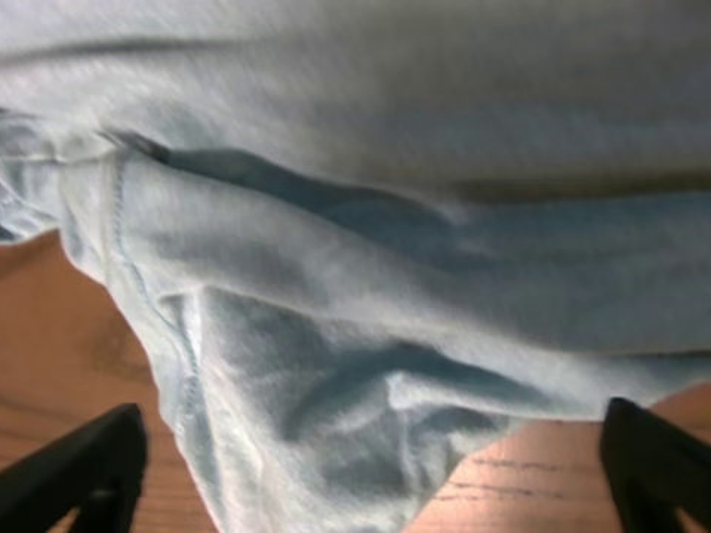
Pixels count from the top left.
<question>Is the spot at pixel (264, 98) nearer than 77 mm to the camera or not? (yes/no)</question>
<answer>no</answer>
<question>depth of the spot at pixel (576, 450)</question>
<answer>140 mm or so.</answer>
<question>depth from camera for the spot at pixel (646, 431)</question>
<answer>Roughly 79 mm.</answer>
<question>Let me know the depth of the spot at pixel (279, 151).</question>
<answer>Looks like 137 mm.</answer>
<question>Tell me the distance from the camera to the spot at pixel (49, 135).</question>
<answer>155 mm or so.</answer>
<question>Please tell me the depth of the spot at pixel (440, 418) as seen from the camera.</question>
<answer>Roughly 136 mm from the viewpoint.</answer>
